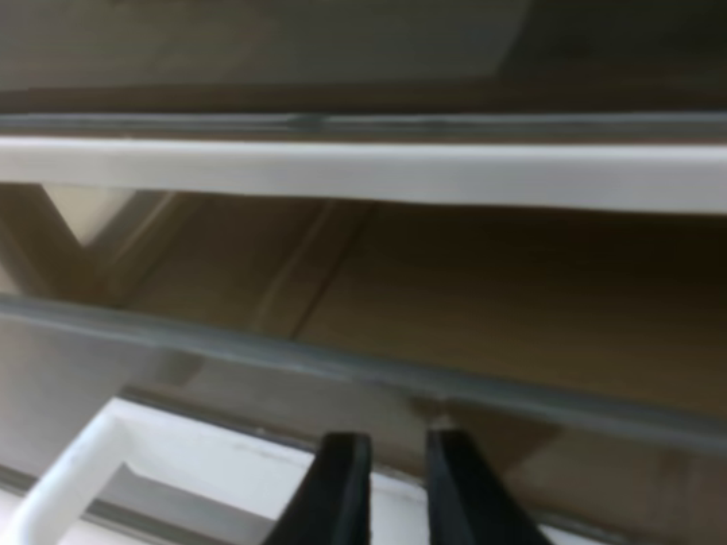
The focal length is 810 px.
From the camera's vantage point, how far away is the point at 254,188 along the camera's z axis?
13.4 centimetres

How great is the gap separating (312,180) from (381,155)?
0.014 m

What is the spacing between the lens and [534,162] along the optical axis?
0.111 m

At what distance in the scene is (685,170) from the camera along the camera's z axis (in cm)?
10.4

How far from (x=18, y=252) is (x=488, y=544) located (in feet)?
0.624

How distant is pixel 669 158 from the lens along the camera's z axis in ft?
0.340

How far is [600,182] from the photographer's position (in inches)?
4.32

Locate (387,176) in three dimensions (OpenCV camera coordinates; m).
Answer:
(0.004, -0.015, 0.122)

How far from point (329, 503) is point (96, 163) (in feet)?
0.262

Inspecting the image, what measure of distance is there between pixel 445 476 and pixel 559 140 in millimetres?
47

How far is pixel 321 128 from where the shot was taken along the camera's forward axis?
125mm

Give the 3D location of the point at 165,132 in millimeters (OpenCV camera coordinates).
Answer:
(-33, -23, 136)

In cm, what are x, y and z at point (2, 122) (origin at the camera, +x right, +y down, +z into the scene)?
(-6.6, -2.7, 15.0)

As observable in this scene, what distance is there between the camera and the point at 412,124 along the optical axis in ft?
0.391

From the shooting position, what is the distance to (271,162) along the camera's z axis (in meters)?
0.128

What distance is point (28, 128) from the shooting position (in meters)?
0.147
